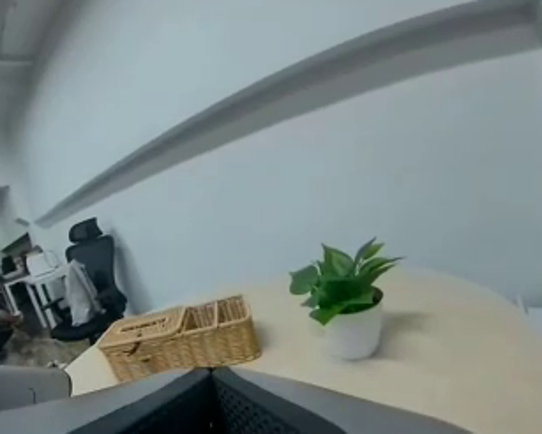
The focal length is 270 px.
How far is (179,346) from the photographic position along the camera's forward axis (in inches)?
16.67

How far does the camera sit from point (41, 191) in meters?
2.354

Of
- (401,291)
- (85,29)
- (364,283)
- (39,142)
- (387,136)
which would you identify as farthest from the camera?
(39,142)

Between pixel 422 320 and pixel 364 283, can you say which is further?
pixel 422 320

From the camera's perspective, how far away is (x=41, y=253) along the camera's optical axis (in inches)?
94.87

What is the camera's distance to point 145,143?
1403 mm

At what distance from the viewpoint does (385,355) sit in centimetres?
39.4

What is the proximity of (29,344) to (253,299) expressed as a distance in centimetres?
345.0

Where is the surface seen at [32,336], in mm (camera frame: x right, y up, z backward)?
(-3024, -1546, -2402)

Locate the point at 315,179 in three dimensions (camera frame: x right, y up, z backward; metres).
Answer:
(0.193, 0.165, -1.171)

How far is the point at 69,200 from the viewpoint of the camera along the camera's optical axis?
84.78 inches

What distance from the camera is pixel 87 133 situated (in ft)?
5.478

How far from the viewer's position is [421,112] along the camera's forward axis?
3.061 ft

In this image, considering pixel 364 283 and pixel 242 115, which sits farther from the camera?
pixel 242 115

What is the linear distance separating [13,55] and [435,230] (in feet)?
11.727

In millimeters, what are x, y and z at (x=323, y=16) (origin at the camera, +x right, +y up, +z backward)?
(216, 727, -867)

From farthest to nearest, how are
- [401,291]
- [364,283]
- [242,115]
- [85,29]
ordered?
1. [85,29]
2. [242,115]
3. [401,291]
4. [364,283]

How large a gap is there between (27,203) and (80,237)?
204.2cm

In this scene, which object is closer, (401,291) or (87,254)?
(401,291)

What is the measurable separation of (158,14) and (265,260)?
4.741 feet

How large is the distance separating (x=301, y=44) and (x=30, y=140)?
312.8cm

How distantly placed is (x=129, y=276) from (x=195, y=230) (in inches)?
39.05

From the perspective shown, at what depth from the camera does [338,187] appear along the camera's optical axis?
1133 millimetres
